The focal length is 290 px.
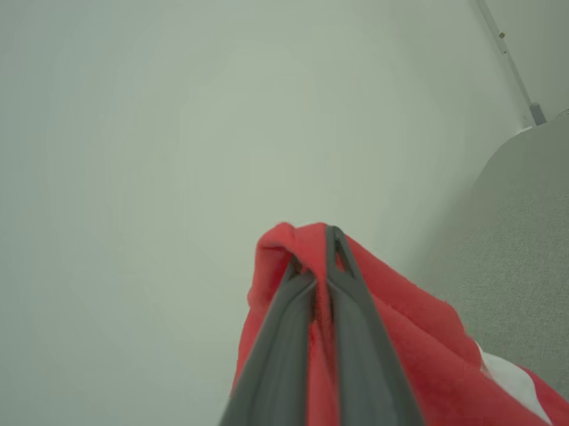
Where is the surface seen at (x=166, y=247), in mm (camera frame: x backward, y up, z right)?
(-395, -45, -152)

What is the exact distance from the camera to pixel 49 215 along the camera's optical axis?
0.344 meters

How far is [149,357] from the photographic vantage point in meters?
0.399

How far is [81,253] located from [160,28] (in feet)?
1.004

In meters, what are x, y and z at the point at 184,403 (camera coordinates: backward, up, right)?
(-0.426, -0.272, -0.142)

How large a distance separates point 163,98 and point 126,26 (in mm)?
112

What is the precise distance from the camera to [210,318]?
17.05 inches

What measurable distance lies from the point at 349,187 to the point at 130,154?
0.343 meters

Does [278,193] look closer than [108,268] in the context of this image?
No

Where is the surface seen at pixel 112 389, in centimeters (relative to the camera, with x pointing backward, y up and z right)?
(-38.2, -22.3, -21.5)

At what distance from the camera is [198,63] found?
401mm

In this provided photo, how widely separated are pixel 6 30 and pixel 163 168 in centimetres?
22.6

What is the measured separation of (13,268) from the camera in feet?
1.104

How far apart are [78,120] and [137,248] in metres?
0.164

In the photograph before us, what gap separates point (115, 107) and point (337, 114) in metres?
0.322

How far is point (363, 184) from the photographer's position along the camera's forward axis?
1.763ft

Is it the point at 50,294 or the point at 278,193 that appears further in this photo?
the point at 278,193

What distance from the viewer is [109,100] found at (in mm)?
365

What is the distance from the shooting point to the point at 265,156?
0.441m

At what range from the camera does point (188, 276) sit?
0.411 meters
